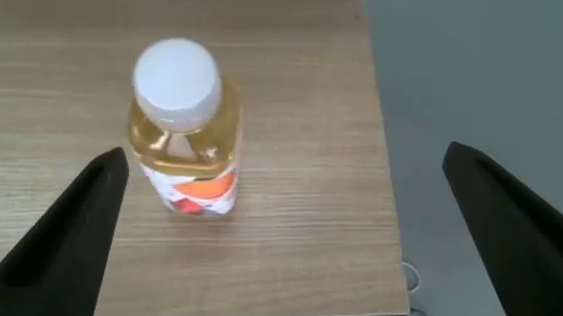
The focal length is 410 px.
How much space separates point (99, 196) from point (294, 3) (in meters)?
0.391

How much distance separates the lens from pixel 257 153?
14.51 inches

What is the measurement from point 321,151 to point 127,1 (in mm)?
255

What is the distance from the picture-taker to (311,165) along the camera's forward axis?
37.1 centimetres

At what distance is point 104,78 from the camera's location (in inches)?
14.90

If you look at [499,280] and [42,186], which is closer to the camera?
[499,280]

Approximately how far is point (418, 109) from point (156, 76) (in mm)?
1185

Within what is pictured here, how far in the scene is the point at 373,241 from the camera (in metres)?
0.350

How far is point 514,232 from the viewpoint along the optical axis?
8.8 centimetres

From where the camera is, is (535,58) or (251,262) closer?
(251,262)

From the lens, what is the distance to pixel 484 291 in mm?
1086

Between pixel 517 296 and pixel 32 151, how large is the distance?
373mm

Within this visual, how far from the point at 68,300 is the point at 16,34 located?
16.19 inches

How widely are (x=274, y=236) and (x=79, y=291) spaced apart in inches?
10.41

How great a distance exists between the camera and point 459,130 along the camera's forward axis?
1.237 m

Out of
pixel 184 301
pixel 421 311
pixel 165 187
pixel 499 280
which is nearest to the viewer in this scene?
pixel 499 280

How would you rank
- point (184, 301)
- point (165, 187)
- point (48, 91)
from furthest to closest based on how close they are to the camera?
point (48, 91), point (184, 301), point (165, 187)

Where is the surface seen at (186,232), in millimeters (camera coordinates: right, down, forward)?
(-80, 62, 332)

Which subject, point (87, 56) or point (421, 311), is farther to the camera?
point (421, 311)

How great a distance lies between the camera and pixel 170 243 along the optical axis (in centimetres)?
32.7

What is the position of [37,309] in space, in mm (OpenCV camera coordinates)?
(-42, 26, 65)

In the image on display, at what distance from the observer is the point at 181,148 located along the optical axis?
201mm

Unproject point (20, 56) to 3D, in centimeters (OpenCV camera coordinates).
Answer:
(-25.3, -9.9, 37.8)
